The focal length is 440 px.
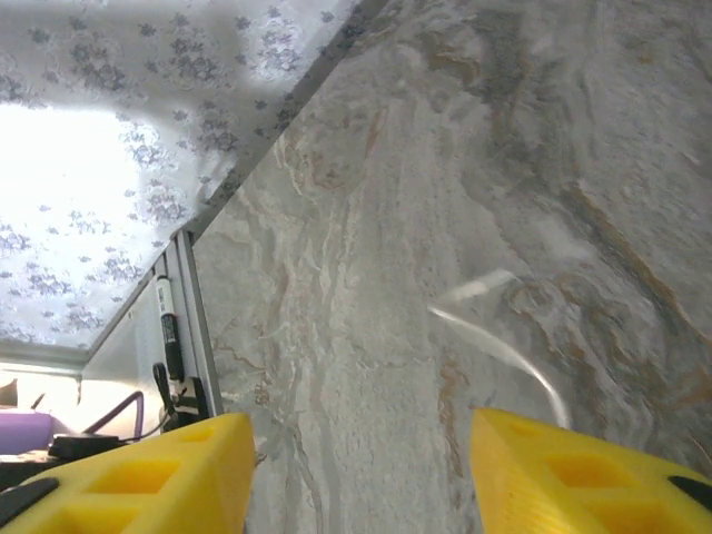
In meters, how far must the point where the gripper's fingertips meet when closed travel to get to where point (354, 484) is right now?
0.216

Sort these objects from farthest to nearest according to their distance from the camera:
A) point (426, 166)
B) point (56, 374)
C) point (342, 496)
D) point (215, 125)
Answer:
point (56, 374), point (215, 125), point (426, 166), point (342, 496)

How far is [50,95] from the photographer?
1.332 feet

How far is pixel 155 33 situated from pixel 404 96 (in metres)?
0.246

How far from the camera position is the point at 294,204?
414 mm

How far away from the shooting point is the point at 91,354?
0.658m

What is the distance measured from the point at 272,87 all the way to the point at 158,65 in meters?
0.116

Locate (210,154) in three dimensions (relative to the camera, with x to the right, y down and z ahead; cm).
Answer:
(-17.3, -13.4, 51.1)

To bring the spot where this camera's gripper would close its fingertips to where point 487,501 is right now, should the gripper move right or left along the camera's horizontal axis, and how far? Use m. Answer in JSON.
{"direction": "right", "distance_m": 0.024}

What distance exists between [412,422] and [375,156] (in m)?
0.208

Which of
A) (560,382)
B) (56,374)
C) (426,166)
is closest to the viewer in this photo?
(560,382)

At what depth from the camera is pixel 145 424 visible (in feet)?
1.600

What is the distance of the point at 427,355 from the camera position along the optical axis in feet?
0.892

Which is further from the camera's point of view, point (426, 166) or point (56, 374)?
point (56, 374)

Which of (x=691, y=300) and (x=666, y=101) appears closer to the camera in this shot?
(x=691, y=300)

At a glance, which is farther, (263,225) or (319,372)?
(263,225)

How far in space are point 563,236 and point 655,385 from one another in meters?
0.085

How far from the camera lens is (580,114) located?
249 mm

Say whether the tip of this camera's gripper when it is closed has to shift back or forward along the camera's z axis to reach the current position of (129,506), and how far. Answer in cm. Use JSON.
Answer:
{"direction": "back", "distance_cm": 3.5}

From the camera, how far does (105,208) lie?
509 mm

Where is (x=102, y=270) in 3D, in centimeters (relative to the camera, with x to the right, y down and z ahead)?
(-33.7, 0.4, 57.1)

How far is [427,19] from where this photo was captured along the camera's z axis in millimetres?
361

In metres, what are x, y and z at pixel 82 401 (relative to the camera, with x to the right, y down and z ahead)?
(-0.401, 0.195, 0.628)

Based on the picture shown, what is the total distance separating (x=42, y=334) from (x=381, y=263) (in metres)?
0.555

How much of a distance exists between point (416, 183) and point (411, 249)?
52 millimetres

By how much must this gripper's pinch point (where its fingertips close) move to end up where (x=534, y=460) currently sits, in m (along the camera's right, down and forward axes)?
(0.027, -0.005, -0.025)

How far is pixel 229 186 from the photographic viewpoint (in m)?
0.552
